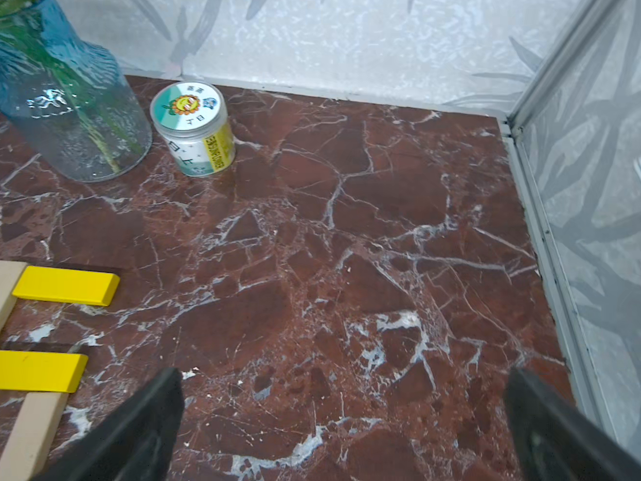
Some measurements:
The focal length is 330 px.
Input: how far do the fingers have to go forward to get to the yellow block at pixel (48,284)
I need it in metres. Return JSON.
Output: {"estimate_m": 0.204}
Input: Measure how far the yellow bar at pixel (3,369) is from the gripper's fingertips. I need it in metres. Return JSON.
Output: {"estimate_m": 0.394}
Input: From the jaws, how far left or right is the yellow block at pixel (48,284)? I need it in metres. Return JSON. Count right as positive.
Output: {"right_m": -0.313}
